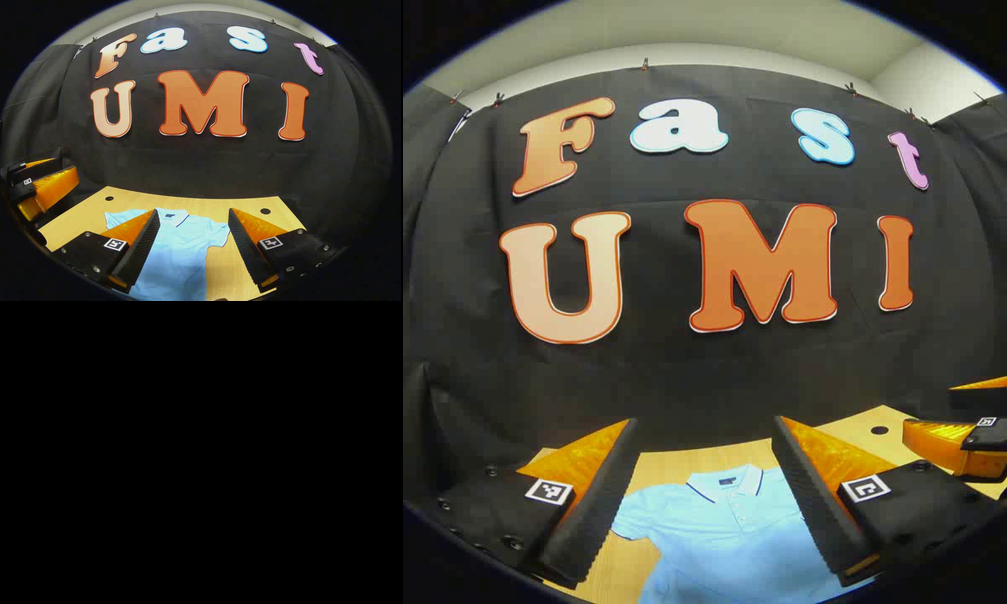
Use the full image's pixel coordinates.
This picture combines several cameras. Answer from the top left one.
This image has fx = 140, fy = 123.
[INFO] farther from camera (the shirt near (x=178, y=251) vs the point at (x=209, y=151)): point at (x=209, y=151)
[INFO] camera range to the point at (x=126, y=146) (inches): 23
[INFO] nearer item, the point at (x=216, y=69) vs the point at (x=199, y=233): point at (x=199, y=233)
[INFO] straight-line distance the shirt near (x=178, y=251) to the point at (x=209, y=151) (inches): 18
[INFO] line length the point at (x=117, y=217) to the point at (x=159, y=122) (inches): 20
